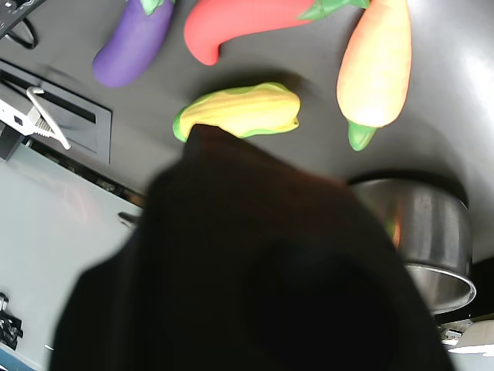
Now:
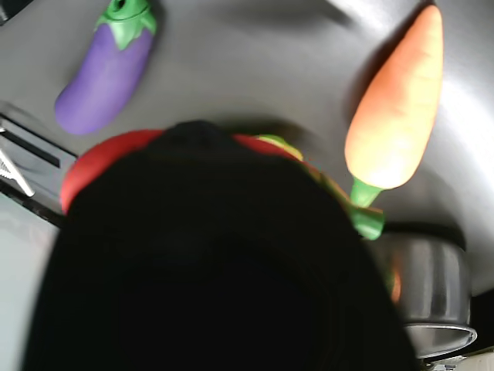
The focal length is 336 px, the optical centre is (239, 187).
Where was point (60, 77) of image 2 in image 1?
[97, 41]
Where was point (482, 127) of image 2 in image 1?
[465, 77]
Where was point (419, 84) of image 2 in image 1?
[390, 33]
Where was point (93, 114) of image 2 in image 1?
[125, 68]
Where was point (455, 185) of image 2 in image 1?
[447, 134]
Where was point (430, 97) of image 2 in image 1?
[401, 44]
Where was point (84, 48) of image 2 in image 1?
[117, 15]
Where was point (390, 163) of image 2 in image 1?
[372, 101]
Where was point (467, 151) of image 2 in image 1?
[454, 100]
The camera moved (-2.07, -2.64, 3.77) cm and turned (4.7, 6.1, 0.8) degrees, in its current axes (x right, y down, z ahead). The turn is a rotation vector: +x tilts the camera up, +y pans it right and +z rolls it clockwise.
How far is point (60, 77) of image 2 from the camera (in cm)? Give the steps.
Match in image 1: (97, 41)
Lens distortion: too large to triangulate
Depth by eye ≈ 22.7 cm
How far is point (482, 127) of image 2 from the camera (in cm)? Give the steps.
Match in image 1: (465, 77)
Lens distortion: too large to triangulate
Depth by eye ≈ 17.3 cm
